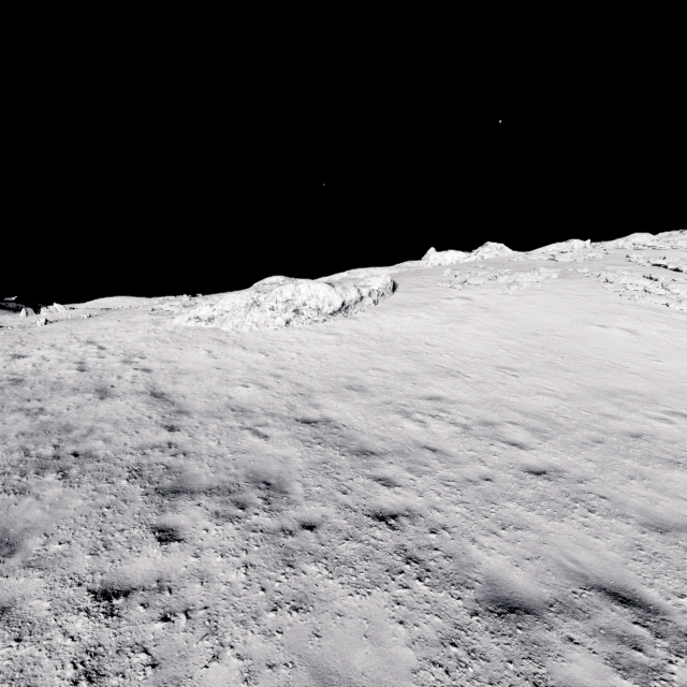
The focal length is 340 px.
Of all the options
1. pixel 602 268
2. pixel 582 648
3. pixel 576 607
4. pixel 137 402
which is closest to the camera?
pixel 582 648

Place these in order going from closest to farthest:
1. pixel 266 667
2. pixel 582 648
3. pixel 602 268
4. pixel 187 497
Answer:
pixel 266 667 → pixel 582 648 → pixel 187 497 → pixel 602 268

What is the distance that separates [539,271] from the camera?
89.3 feet

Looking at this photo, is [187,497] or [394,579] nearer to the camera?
[394,579]

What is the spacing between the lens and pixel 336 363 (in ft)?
49.3

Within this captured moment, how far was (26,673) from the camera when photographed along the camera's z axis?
3.58 metres

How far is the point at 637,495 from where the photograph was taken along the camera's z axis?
289 inches

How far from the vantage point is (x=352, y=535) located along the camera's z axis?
226 inches

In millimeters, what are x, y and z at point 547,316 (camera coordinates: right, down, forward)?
(11943, -1599, 20062)

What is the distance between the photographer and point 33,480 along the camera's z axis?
22.3ft

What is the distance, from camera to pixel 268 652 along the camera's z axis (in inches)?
154

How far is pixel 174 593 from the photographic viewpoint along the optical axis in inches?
179

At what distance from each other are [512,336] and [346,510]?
14608 millimetres

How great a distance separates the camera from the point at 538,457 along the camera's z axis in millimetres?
8508

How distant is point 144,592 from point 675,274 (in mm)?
37682

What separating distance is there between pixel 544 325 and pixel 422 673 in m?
18.6

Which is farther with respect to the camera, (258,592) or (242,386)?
(242,386)

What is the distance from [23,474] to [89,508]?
88.3 inches

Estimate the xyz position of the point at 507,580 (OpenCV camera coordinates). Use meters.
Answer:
(2.43, 3.52, 5.10)

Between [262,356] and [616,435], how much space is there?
13273mm

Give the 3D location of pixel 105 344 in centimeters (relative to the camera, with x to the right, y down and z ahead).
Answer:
(-1319, 3, 1906)

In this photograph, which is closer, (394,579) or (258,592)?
(258,592)

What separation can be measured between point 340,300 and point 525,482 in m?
14.9
